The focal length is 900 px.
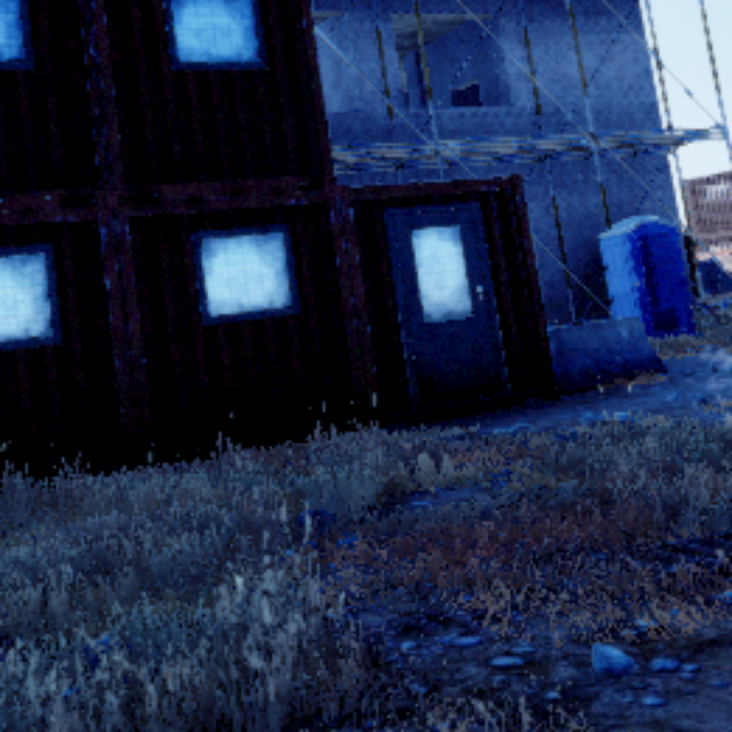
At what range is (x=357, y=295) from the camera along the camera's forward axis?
955 centimetres

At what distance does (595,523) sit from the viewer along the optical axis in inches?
192

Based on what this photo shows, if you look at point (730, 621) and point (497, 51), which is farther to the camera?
point (497, 51)

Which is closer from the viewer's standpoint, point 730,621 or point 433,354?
point 730,621

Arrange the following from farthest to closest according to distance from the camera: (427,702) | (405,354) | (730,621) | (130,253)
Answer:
(405,354), (130,253), (730,621), (427,702)

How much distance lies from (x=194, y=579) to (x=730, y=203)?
39.6 metres

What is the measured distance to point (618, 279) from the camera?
18.8 m

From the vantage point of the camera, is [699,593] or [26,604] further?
[26,604]

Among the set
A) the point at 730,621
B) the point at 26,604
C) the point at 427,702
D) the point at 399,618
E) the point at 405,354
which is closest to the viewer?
the point at 427,702

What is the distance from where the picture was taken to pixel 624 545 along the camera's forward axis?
464 cm

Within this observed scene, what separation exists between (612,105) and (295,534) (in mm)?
19393

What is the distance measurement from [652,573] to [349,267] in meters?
5.85

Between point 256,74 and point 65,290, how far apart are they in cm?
305

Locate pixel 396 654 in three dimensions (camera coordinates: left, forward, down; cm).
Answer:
(-8, 328, 94)

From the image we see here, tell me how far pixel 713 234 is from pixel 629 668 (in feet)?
133

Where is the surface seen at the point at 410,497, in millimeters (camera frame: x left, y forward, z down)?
(-255, 6331, 823)

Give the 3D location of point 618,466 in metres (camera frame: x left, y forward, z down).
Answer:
(-1.37, 5.45, 0.51)

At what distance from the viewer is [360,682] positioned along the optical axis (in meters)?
3.28

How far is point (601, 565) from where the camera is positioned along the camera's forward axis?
4.31 meters

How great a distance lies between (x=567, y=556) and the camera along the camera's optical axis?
4.43 m

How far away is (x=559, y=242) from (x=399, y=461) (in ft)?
50.8

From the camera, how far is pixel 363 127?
1886 centimetres

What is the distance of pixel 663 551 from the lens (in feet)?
14.8
